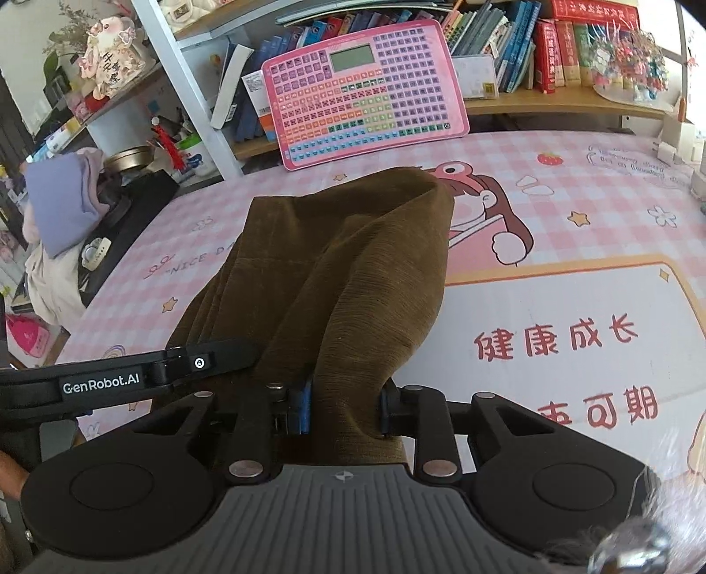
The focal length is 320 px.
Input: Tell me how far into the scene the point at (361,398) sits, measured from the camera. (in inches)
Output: Looks like 4.3 in.
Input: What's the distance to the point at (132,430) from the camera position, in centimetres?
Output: Close to 6.3 cm.
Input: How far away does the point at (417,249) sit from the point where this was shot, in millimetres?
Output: Somewhere near 152 mm.
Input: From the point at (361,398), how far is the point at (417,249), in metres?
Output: Just about 0.077 m.
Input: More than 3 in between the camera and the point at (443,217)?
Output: yep
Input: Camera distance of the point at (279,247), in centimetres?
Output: It's about 18.9 cm away.
